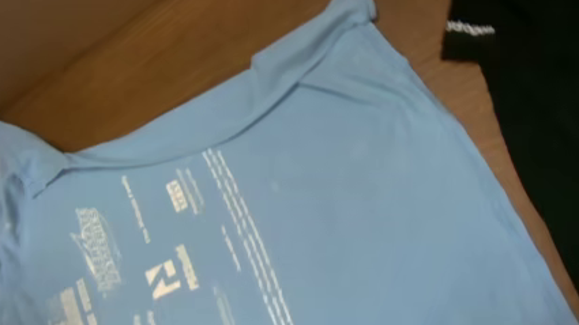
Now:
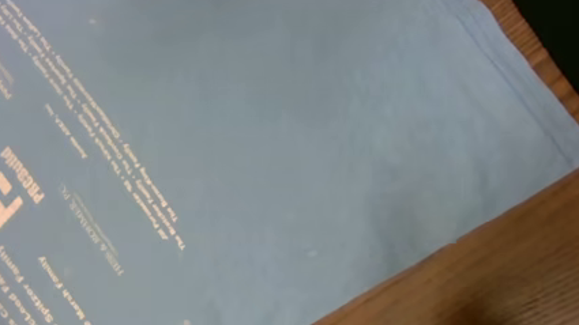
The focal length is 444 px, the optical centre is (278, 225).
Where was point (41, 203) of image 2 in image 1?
[194, 291]
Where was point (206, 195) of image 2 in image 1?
[321, 322]
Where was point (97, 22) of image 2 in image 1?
[277, 186]
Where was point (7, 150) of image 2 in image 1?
[181, 246]
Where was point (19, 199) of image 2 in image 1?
[178, 283]
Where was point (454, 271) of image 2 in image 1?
out of view
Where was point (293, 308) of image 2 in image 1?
out of view
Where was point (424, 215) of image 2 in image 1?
out of view
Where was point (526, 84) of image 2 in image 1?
[562, 314]
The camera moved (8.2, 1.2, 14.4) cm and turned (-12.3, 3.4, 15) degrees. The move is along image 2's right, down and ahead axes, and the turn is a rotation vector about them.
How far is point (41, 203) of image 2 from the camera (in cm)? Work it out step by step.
In image 1: (194, 291)
Lens distortion: small
Without the rotation = (194, 291) rotated by (12.3, -3.4, -15) degrees = (176, 219)
Disparity in x = 176 - 41 = 135 px
Pixels from centre = 176 - 278 = -102 px
Depth = (focal length * move right - pixels from centre * move ahead) / disparity = (444 * 8.2 - (-102) * 14.4) / 135 = (3640.8 - (-1468.8)) / 135 = 5109.6 / 135 = 37.8 cm
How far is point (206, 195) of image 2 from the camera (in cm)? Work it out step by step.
In image 1: (321, 322)
Lens distortion: small
Without the rotation = (321, 322) rotated by (12.3, -3.4, -15) degrees = (305, 215)
Disparity in x = 305 - 206 = 99 px
Pixels from centre = 305 - 278 = 27 px
Depth = (focal length * move right - pixels from centre * move ahead) / disparity = (444 * 8.2 - 27 * 14.4) / 99 = (3640.8 - 388.8) / 99 = 3252 / 99 = 32.8 cm
